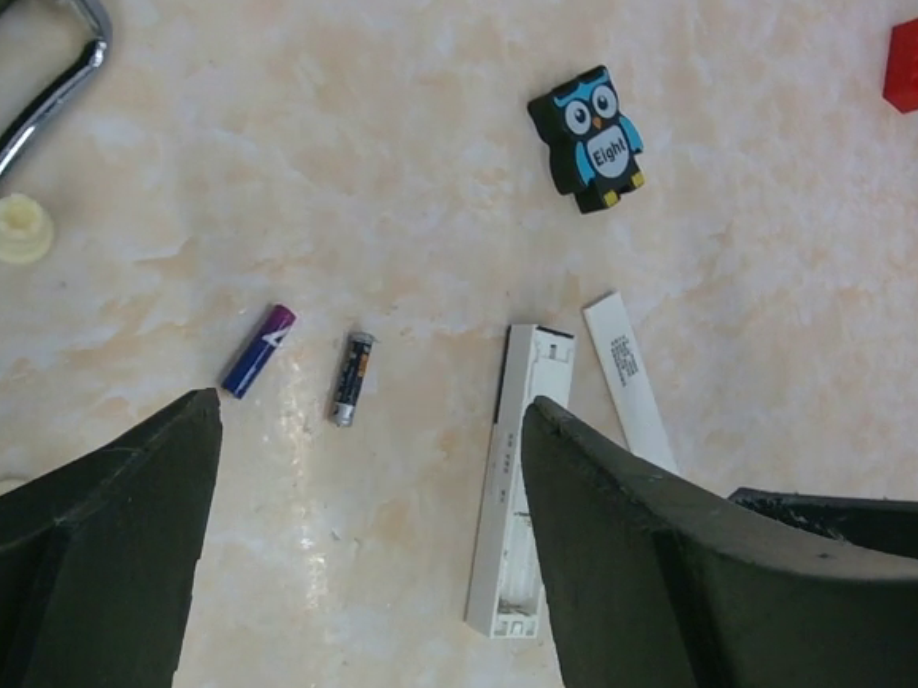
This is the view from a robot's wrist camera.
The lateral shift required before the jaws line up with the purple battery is 4 cm left.
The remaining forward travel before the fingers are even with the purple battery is 10 cm.
